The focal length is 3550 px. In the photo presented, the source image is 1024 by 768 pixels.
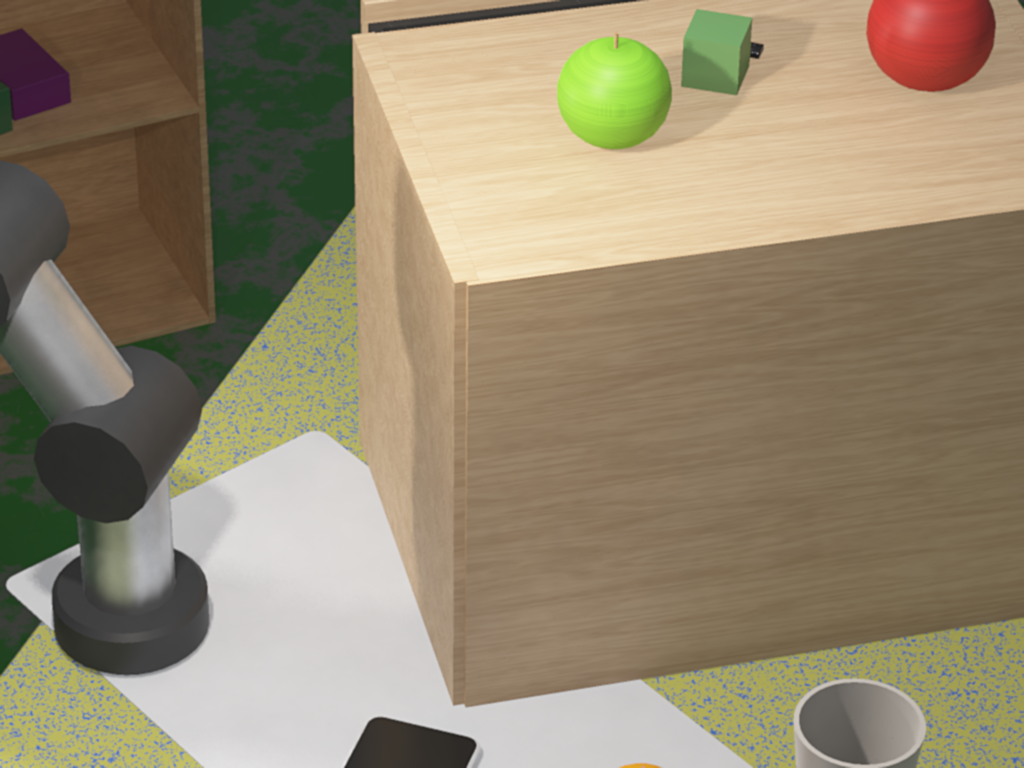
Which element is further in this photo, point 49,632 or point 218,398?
point 218,398

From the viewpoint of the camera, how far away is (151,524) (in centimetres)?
220.5

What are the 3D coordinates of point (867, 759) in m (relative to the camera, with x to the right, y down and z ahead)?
(0.212, 0.224, 2.117)

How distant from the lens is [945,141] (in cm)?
215.7

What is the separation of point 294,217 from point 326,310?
163.9 centimetres

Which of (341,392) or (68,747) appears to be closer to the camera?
(68,747)

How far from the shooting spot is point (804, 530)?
2210mm

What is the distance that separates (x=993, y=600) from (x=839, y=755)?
0.728 ft

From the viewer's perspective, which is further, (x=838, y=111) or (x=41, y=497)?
(x=41, y=497)

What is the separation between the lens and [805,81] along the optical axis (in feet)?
7.249

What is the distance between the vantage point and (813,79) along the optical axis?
221.1 cm

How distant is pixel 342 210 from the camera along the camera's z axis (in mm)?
4207

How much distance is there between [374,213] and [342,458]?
234mm

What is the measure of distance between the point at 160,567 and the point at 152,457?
0.106 metres

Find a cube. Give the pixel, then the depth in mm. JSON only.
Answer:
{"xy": [716, 52], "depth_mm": 2181}

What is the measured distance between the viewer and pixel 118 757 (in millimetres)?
2190

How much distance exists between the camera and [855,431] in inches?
85.50

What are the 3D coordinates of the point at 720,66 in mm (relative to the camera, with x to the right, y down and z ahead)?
(128, -196, 2186)
